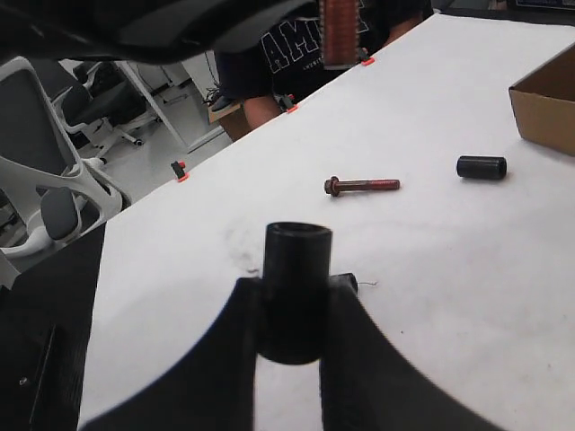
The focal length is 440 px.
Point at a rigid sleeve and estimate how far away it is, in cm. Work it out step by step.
Position in the image: (296, 260)
Opposite edges: (263, 290), (327, 296)
Span in the image = √((327 − 263)² + (296 − 290)²) = 64 px
Real span ≈ 1.6 cm
Distance from the camera = focal length × real span ÷ span in the image = 440 × 1.6 ÷ 64 = 11.0 cm
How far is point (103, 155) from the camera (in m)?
3.297
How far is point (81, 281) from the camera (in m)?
0.539
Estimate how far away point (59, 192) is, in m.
1.086
